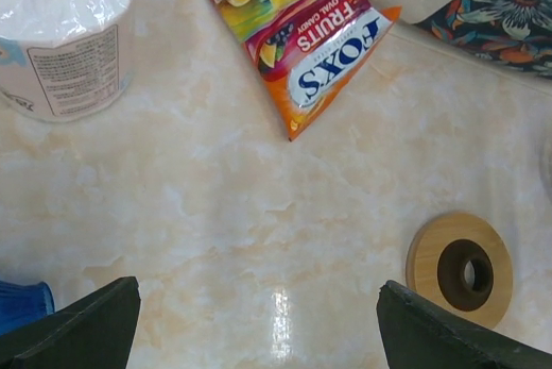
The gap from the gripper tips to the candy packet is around 0.243 m.
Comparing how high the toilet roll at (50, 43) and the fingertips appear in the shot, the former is higher.
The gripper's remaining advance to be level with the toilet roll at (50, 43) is 0.128 m.
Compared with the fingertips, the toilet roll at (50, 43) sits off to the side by 0.106 m left.
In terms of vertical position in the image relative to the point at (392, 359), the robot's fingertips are further up.
